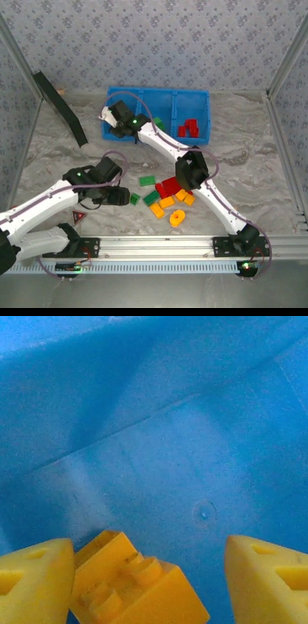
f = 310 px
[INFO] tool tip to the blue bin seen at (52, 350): 0.067 meters
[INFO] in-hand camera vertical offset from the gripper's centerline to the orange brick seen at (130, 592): down 0.015 meters
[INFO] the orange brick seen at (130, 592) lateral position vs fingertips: left 0.006 meters
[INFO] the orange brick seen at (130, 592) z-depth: 0.097 meters
